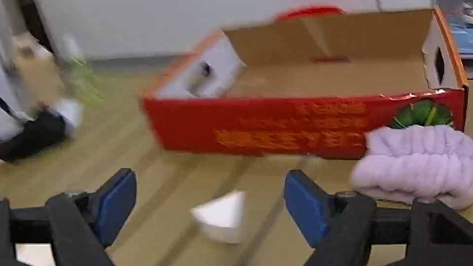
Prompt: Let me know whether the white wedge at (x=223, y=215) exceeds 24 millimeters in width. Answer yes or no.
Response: Yes

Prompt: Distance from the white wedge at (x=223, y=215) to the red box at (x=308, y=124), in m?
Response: Roughly 0.103 meters.

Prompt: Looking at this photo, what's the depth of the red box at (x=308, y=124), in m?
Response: Approximately 0.297 meters.

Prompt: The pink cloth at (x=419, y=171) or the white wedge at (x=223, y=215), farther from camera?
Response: The white wedge lies farther out.

